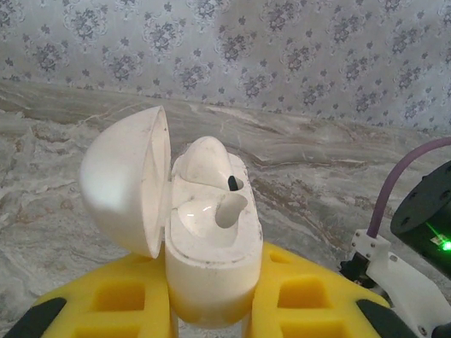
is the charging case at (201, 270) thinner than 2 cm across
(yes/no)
No
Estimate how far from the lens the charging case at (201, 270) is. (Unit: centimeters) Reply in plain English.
The distance between the lens and the charging case at (201, 270) is 6.2 cm.
